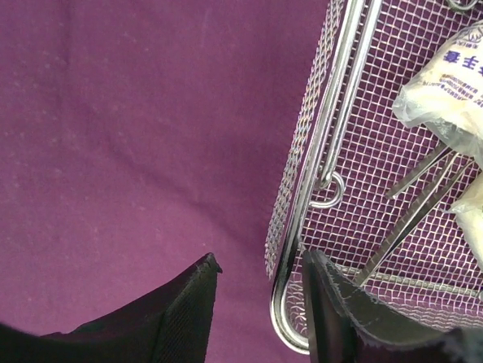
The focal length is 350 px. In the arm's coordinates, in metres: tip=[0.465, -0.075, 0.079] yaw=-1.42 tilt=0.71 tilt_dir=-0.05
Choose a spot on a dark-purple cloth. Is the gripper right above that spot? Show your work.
Dark-purple cloth: at (116, 105)
Spot straight below the gripper: (251, 223)
Offset right in the picture ≈ -0.071 m
Offset up in the picture ≈ 0.066 m
Picture right, in the arm's axes = (cos(yaw), sin(yaw)) = (cos(-1.42), sin(-1.42)) = (0.150, -0.989)
Picture up, in the arm's axes = (-sin(yaw), cos(yaw)) = (0.989, 0.150)
Move = offset right · picture right + offset up · picture up = -0.071 · (0.150, -0.989) + 0.066 · (0.989, 0.150) = (0.055, 0.080) m
Target = tip + move = (0.465, -0.075) + (0.055, 0.080) = (0.520, 0.005) m
Distance to move = √(0.055² + 0.080²) = 0.097 m
Lined up (within 0.02 m)? 0.097 ≥ 0.02, so no
